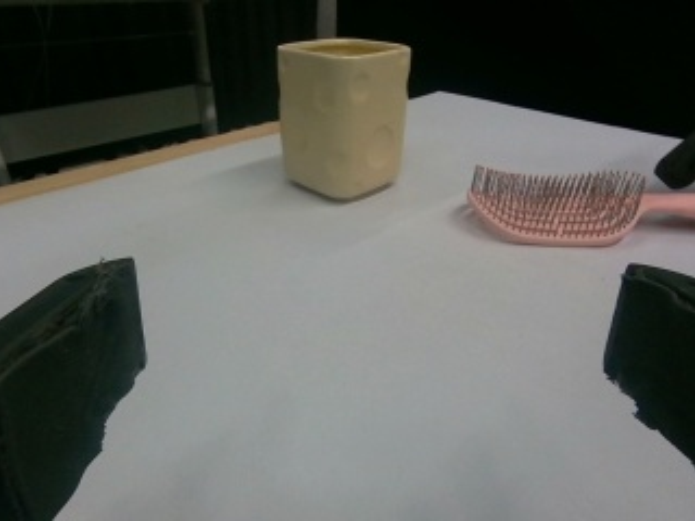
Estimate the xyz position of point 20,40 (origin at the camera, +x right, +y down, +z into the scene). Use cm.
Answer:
(-97.8, -66.0, 136.3)

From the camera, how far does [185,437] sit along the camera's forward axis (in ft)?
0.61

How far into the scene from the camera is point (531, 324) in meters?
0.26

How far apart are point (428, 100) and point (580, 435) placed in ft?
1.85

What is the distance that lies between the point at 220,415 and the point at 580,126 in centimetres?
55.3

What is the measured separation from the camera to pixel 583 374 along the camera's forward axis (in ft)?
0.74

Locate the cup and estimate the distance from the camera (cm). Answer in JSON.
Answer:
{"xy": [344, 103], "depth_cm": 33.1}

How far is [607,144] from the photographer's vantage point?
524mm

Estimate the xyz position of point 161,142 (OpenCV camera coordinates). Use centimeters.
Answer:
(-72.2, -46.0, 180.3)

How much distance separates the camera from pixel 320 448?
0.18 metres

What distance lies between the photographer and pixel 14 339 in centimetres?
6.0

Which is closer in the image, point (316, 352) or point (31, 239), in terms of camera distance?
point (316, 352)

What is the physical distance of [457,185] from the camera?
1.362 ft

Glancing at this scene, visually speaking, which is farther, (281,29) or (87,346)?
(281,29)

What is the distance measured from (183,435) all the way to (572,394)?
16.9 cm

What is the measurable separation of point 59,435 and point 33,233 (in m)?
0.32

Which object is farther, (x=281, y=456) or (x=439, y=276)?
(x=439, y=276)

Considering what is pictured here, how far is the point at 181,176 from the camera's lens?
0.42 meters
